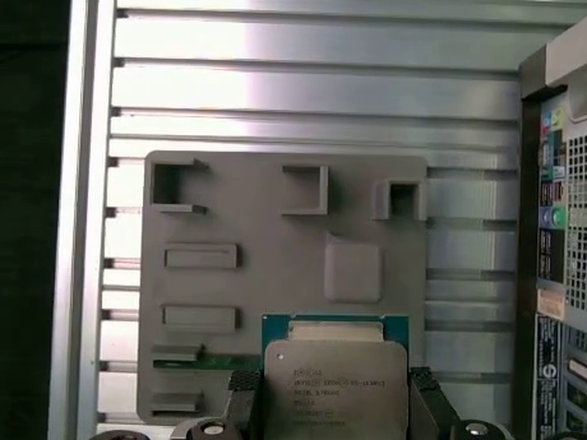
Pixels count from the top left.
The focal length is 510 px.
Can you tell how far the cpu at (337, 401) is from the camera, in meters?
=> Roughly 0.15 m.
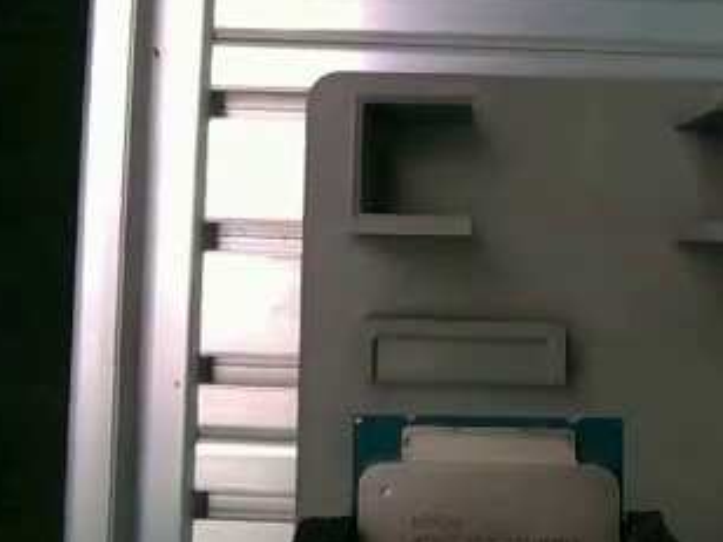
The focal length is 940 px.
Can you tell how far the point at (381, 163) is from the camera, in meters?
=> Roughly 0.27 m.
